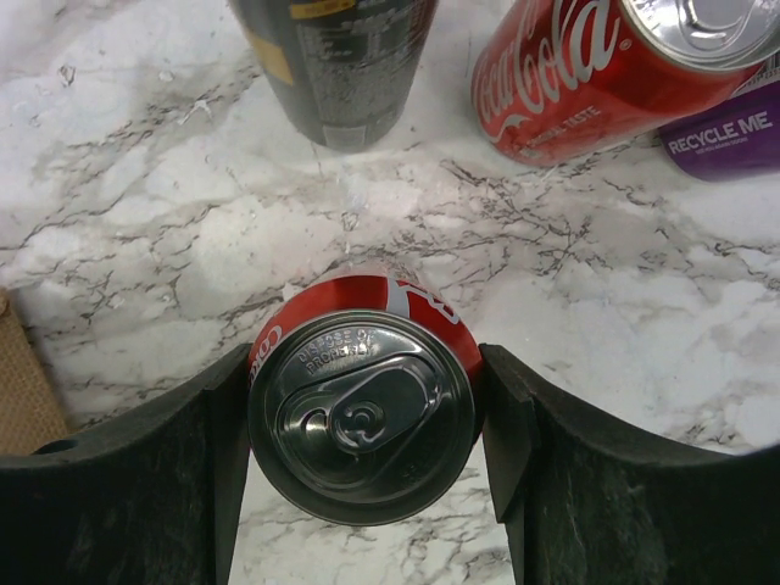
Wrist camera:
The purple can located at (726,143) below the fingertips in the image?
nope
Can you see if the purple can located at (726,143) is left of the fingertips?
nope
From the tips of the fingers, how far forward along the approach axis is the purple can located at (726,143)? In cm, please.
8.7 cm
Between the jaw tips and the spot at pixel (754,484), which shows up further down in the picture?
the spot at pixel (754,484)
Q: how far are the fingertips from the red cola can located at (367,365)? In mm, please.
38 mm
